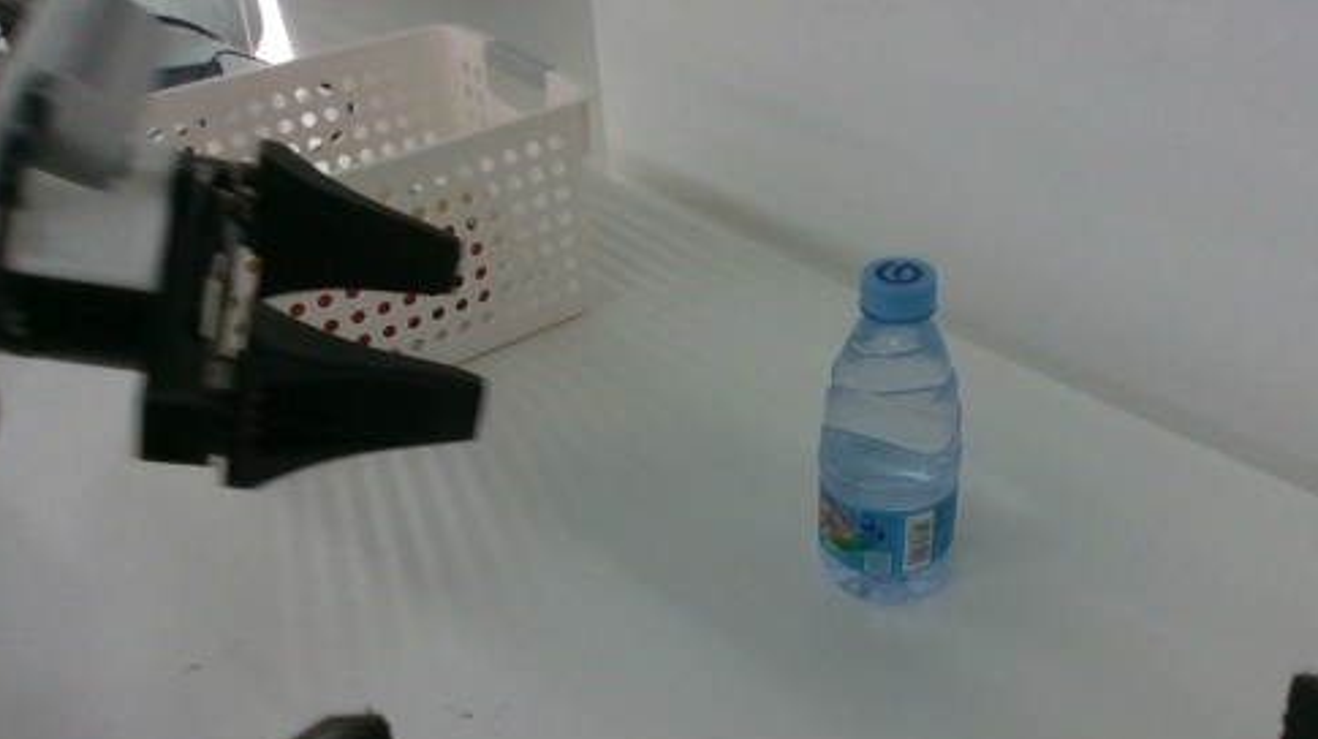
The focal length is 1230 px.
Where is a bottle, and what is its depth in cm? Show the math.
Position in the image: (892, 408)
Edge pixels: (822, 430), (957, 430)
Span in the image = 957 - 822 = 135 px
True span ≈ 6.0 cm
Depth = focal length × true span / span in the image = 1230 × 6.0 / 135 = 54.7 cm
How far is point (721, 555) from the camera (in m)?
0.62
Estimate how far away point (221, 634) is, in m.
0.58
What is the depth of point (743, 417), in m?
0.71
